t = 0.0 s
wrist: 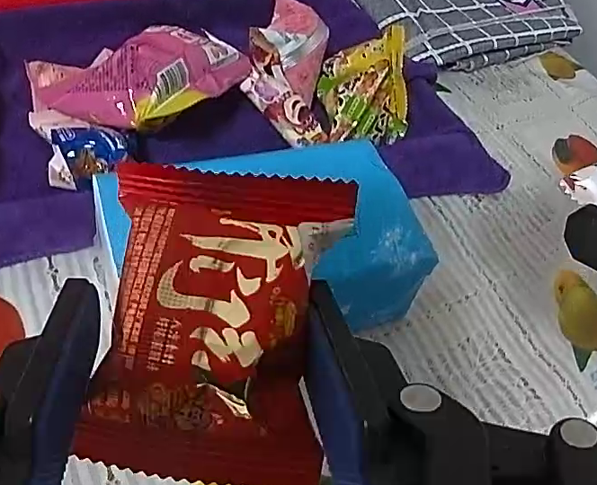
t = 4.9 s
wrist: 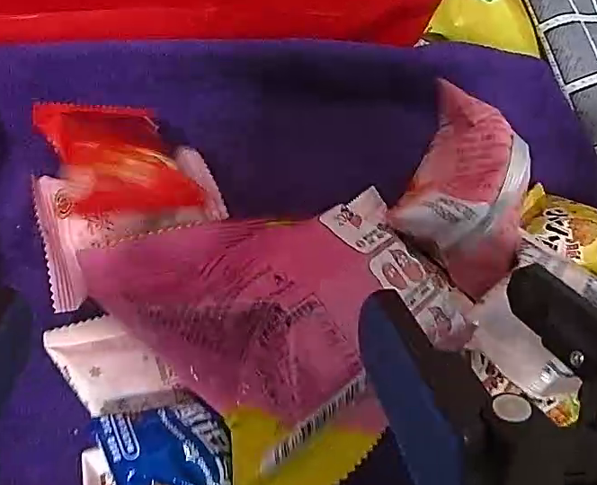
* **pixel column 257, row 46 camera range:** 231mm.
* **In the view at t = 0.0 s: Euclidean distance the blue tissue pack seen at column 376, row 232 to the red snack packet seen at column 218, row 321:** 171mm.
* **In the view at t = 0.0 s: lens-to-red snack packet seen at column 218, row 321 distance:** 102mm.
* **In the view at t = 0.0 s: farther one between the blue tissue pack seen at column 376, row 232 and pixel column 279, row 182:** The blue tissue pack seen at column 376, row 232.
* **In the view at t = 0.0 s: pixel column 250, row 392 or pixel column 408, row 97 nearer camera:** Pixel column 250, row 392.
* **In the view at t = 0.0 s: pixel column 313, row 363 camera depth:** 103mm.
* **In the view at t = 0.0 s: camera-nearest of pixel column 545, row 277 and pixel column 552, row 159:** Pixel column 545, row 277.
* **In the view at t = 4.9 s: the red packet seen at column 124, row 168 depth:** 190mm.
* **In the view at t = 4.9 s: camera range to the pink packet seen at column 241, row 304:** 154mm.
